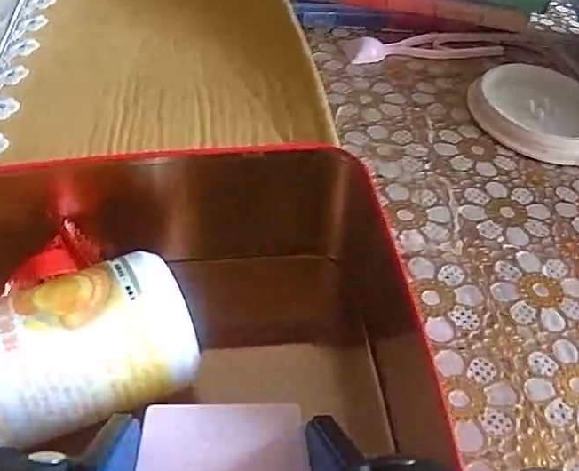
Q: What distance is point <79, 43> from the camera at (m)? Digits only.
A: 0.389
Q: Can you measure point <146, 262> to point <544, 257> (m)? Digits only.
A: 0.176
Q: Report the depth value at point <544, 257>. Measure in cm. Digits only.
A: 27.6
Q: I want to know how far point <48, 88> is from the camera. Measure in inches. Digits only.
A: 13.9
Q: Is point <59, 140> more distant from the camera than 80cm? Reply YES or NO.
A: NO
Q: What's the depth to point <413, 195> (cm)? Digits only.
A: 30.1
